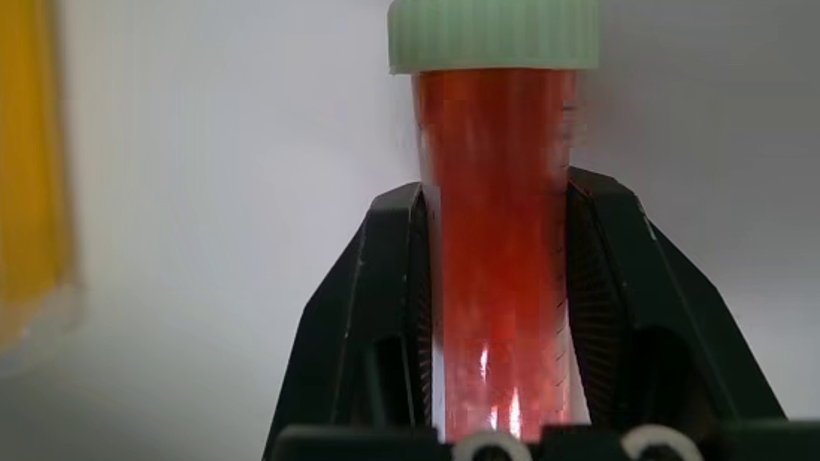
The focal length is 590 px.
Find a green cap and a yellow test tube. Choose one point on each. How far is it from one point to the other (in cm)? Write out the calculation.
Green cap: at (478, 26), depth: about 7.9 cm
Yellow test tube: at (20, 297), depth: about 13.6 cm
Gap in the image plane: about 11.4 cm
Depth gap = 13.6 - 7.9 = 5.7 cm
Straight-line distance = sqrt(gap in the image plane^2 + depth gap^2) = sqrt(11.4^2 + 5.7^2) = 12.7 cm
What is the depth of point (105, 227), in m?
0.143
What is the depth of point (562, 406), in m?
0.101
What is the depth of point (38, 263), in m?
0.136
